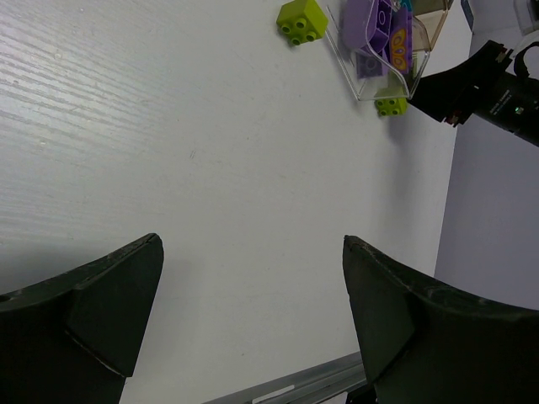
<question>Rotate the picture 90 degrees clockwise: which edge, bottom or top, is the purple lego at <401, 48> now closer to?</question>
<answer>Bottom.</answer>
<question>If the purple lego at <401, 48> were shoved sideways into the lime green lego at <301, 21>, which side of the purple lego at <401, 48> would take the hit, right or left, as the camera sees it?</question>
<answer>Left.</answer>
